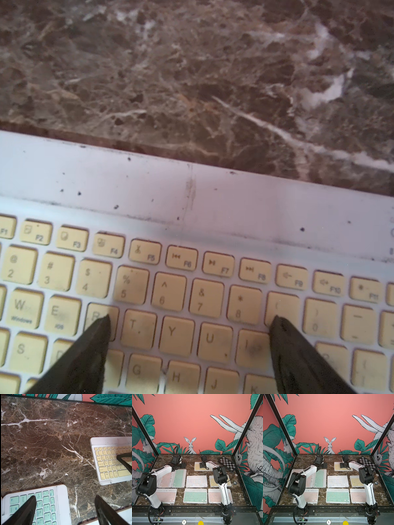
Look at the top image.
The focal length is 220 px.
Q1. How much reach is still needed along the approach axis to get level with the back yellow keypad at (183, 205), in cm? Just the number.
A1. 2.9

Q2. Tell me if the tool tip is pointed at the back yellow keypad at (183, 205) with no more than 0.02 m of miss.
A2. no

